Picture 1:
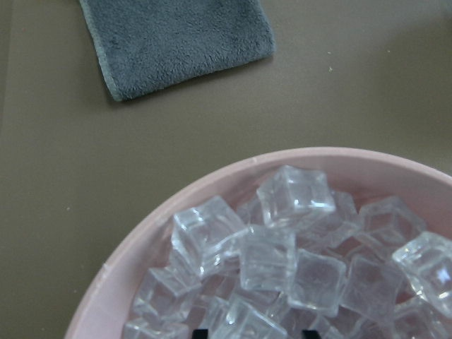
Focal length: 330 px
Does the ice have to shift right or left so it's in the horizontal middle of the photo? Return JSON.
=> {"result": "left"}
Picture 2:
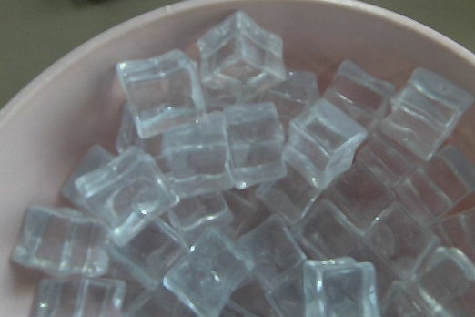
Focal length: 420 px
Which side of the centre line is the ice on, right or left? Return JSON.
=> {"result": "left"}
